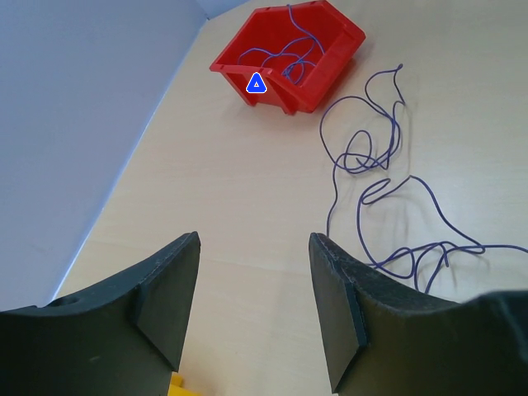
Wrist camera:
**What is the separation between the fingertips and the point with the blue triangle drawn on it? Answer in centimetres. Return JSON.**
{"answer_cm": 32.9}

